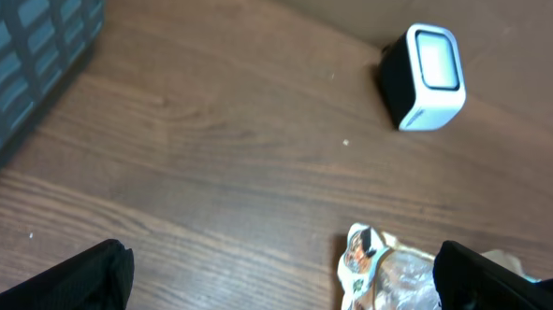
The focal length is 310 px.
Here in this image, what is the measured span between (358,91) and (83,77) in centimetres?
34.1

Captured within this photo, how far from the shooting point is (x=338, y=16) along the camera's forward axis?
0.48 metres

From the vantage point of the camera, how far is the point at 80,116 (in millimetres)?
280

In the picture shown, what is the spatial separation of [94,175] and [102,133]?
0.138 feet

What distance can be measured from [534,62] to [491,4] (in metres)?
0.13

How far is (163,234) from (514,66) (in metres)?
0.57

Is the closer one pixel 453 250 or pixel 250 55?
pixel 453 250

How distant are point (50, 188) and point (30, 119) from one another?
0.227 feet

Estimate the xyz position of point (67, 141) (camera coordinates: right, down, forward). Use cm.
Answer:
(-18.5, -1.2, 26.6)

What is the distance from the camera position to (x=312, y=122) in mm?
377

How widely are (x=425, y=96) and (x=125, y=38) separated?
364mm

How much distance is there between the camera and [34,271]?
216 mm

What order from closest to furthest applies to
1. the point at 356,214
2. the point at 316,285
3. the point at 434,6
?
the point at 316,285
the point at 356,214
the point at 434,6

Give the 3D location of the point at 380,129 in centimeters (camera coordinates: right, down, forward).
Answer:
(14.1, -3.5, 41.4)

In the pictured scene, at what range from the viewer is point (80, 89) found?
293mm

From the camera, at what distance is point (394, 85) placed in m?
0.42

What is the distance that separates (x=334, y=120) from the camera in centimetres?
39.1

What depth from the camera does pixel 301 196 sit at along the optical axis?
0.32 meters

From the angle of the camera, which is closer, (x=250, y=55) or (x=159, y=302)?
(x=159, y=302)

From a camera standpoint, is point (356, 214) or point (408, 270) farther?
point (356, 214)

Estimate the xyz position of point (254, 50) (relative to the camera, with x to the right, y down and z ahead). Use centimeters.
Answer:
(-3.0, -13.9, 40.2)

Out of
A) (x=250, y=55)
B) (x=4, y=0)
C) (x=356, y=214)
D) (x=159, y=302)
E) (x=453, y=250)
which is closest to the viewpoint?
(x=453, y=250)

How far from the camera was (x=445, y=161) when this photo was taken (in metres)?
0.43
